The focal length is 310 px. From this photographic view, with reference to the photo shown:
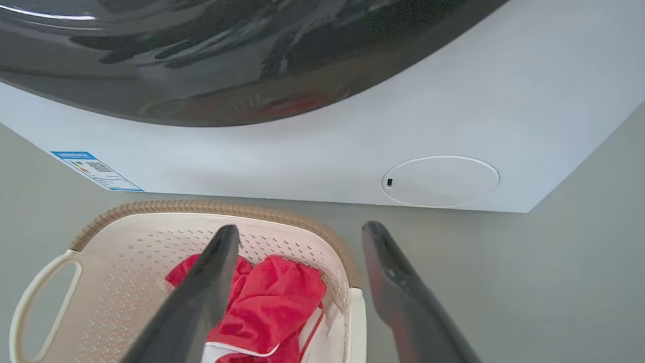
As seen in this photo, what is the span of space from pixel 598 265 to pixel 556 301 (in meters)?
0.063

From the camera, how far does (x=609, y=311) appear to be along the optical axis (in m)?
0.317

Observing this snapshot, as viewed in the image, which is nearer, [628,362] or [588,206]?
[628,362]

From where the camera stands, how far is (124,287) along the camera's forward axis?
278 millimetres

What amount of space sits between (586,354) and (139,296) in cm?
45.2

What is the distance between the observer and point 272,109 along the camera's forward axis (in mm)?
222

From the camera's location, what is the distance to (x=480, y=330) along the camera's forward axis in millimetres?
331

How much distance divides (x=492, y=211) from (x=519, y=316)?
12.7 cm

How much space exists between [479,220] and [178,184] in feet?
1.314

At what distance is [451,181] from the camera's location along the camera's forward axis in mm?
359

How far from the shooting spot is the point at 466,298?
351 millimetres

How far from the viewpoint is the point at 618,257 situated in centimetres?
34.0

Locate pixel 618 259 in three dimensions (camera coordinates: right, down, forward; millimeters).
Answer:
(319, 84, 339)

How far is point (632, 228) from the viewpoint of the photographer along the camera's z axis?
350 millimetres

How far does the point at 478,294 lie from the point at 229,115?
1.070ft

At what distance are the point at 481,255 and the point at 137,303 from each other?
38.7 centimetres

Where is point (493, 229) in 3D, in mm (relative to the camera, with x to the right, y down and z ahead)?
(208, 59, 387)

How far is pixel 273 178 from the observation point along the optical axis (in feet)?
1.253

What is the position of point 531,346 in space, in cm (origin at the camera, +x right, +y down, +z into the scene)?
(21.4, 17.0, 31.5)
